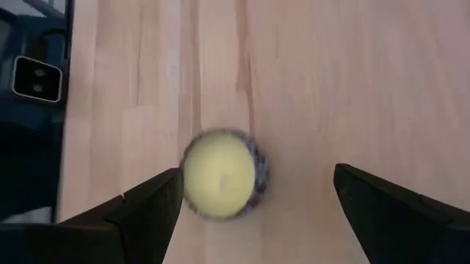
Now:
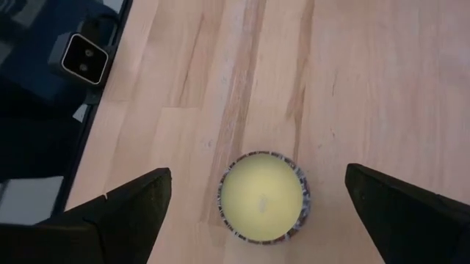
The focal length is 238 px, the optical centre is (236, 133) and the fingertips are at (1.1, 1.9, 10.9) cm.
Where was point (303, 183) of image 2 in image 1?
[254, 154]
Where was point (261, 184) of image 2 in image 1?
[218, 162]
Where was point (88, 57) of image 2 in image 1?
[40, 77]
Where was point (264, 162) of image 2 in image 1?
[214, 141]
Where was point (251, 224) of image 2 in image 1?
[213, 202]
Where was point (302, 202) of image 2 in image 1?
[255, 173]
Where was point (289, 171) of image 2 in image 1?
[239, 146]
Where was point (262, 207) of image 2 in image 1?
[221, 184]
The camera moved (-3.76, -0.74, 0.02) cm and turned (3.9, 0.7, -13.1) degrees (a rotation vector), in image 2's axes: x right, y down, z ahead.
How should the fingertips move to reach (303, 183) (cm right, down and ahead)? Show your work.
Same point in image 1: (254, 154)
Lens distortion: small
Corrected for the turn = (254, 154) rotated by (-3.9, -0.7, 13.1) degrees = (244, 174)
Shift in x = 244 - 303 = -59 px
Pixels from centre = 244 - 236 = 8 px
Depth = (focal length * move right - pixels from centre * move ahead) / shift = (238 * (-3.76) - 8 * 0.02) / (-59) = (-894.88 - 0.16) / (-59) = -895.04 / (-59) = 15.2 cm
Right of the camera = (x - centre x) * depth / focal length = (303 - 236) * 15.2 / 238 = 4.3 cm
Down from the camera = (y - centre y) * depth / focal length = (183 - 133) * 15.2 / 238 = 3.2 cm
From the fingertips = (right, down, depth) - fingertips = (4.3, 3.2, 15.2) - (1.1, 1.9, 10.9) = (3.2, 1.3, 4.3) cm
Would the fingertips close on that exact spot? no
